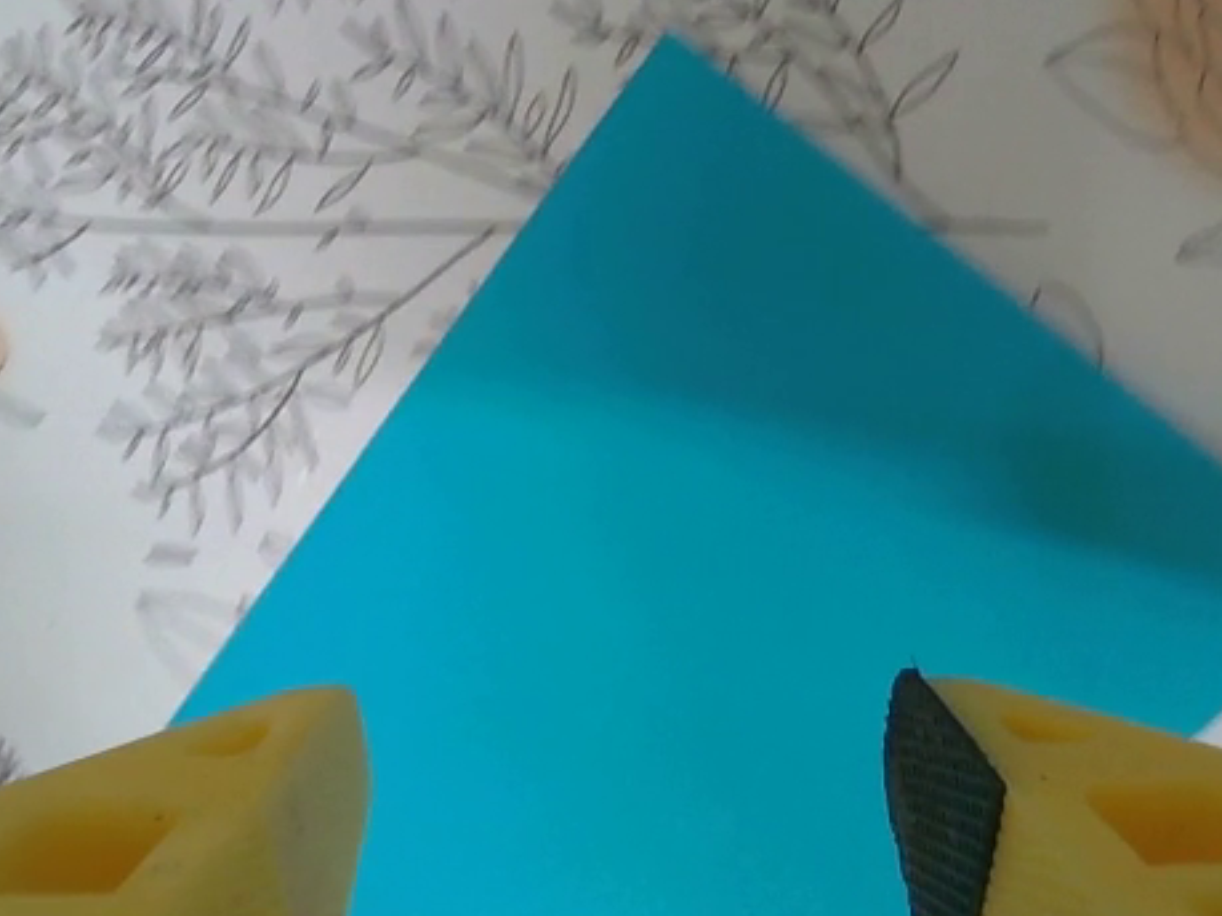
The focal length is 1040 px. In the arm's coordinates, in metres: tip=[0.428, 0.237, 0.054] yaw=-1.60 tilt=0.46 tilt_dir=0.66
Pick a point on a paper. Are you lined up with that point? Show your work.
Paper: at (773, 573)
Going straight down, the gripper lands at: (718, 593)
Gap right in the picture ≈ 0.007 m
Gap up in the picture ≈ 0.003 m
Picture right, in the arm's axes = (cos(yaw), sin(yaw)) = (cos(-1.60), sin(-1.60)) = (-0.029, -1.000)
Picture up, in the arm's axes = (-sin(yaw), cos(yaw)) = (1.000, -0.029)
Move = gap right · picture right + gap up · picture up = 0.007 · (-0.029, -1.000) + 0.003 · (1.000, -0.029) = (0.003, -0.007) m
Target = tip + move = (0.428, 0.237) + (0.003, -0.007) = (0.431, 0.230) m
Length of the move = √(0.003² + (-0.007)²) = 0.008 m
Lined up (within 0.02 m)? 0.008 < 0.02, so yes
